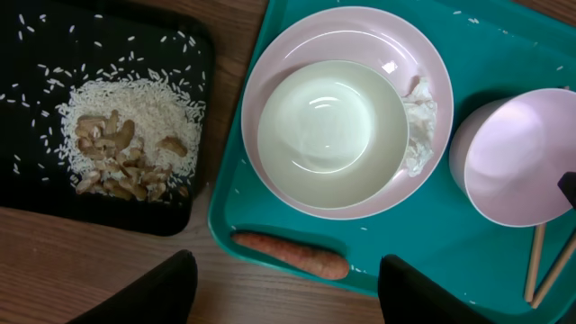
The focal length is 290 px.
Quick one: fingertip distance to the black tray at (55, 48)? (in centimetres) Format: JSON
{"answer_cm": 29.1}
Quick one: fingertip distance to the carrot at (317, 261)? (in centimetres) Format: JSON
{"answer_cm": 21.0}
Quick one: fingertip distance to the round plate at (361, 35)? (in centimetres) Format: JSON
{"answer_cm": 21.8}
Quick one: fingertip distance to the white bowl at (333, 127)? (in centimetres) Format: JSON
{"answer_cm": 19.4}
